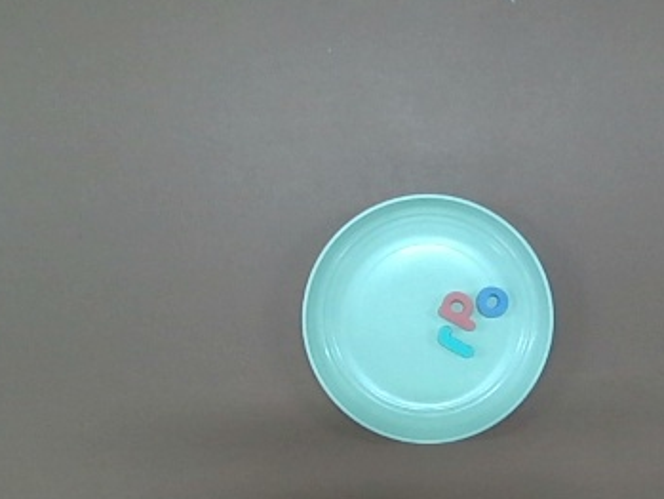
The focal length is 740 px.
Depth estimate for the point at (411, 423), please.
Answer: The camera is separated from the point at (411, 423) by 584 millimeters.
What is the depth value of the point at (493, 174)?
Answer: From the viewpoint of this photo, the point at (493, 174) is 594 millimeters away.
Quick one: depth of the point at (377, 301)?
Answer: The depth of the point at (377, 301) is 598 millimeters.
how about the green plate seen at (385, 322), is it farther than 1000 millimeters from the camera
Answer: No
What's the range from the camera to the point at (88, 254)?
Answer: Seen from the camera, the point at (88, 254) lies at a depth of 627 millimeters.
